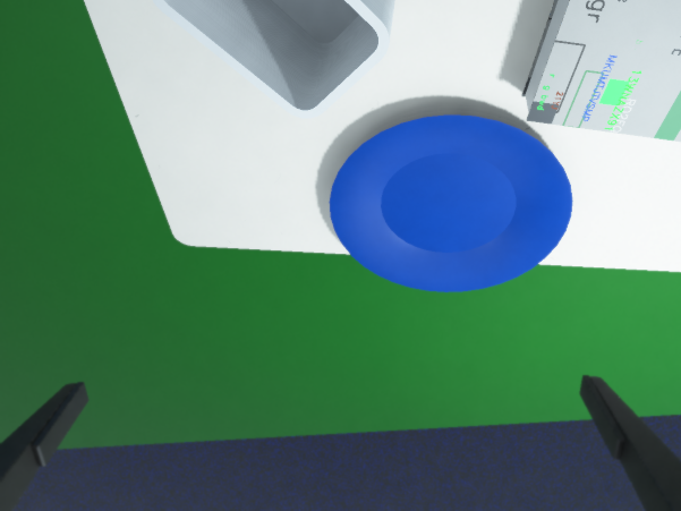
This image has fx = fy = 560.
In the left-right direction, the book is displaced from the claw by 17.0 centimetres to the right.
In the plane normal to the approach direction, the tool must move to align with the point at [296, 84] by 3.5 centimetres to the left and 2.3 centimetres up.
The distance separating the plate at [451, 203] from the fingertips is 37.0 centimetres.
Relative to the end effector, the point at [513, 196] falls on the right.
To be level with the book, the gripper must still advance 26.0 centimetres.
